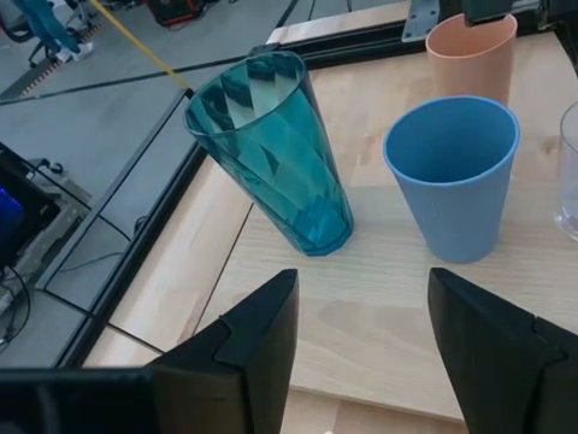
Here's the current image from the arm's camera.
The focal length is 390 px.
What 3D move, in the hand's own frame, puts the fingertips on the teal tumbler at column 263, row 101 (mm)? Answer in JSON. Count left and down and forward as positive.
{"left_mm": 64, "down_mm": -39, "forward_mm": 227}
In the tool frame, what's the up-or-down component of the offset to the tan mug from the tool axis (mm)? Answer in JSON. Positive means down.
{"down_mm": -73}
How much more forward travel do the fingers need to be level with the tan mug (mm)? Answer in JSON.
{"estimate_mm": 260}
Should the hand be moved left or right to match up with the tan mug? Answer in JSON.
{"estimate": "right"}
